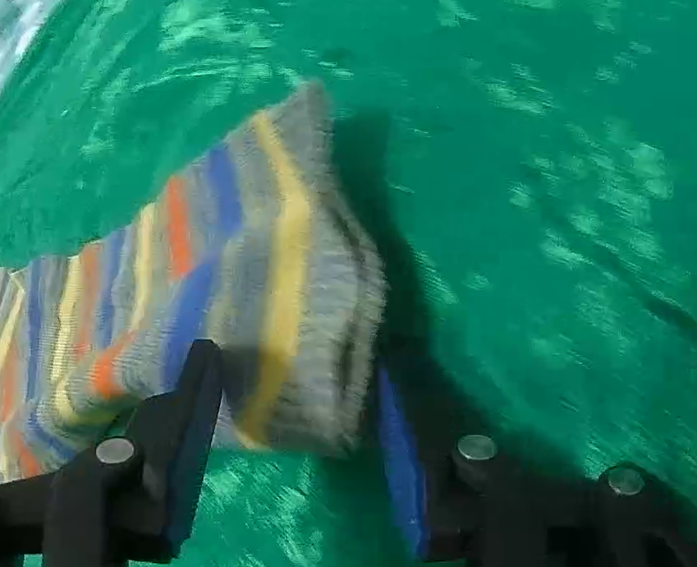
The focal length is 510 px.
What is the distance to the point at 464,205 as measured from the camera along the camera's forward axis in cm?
10.4

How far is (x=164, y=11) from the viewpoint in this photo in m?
0.241

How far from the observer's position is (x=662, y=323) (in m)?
0.073

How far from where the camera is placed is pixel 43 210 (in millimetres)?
261

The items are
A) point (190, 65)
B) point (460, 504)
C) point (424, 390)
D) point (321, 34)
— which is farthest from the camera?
point (190, 65)

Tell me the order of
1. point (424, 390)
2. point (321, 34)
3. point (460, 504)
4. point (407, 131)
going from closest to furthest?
point (460, 504) → point (424, 390) → point (407, 131) → point (321, 34)

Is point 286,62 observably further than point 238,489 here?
Yes

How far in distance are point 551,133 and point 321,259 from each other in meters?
0.057

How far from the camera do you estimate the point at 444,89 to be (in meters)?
0.113

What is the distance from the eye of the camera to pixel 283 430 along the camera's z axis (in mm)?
109

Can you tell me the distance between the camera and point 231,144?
0.489 feet

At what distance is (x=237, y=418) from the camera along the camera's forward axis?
0.383ft

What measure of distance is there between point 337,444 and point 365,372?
16mm

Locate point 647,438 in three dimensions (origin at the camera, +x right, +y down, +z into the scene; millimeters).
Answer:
(49, 26, 70)

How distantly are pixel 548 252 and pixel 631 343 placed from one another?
0.94 inches

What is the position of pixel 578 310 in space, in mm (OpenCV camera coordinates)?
(41, 6, 84)

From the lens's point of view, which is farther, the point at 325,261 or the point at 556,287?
the point at 325,261

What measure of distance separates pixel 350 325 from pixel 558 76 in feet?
0.225

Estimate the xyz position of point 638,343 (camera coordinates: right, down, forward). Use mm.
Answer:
(49, 11, 75)

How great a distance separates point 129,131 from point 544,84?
0.193 m

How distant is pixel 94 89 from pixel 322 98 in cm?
22.1

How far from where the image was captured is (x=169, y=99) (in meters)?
0.201
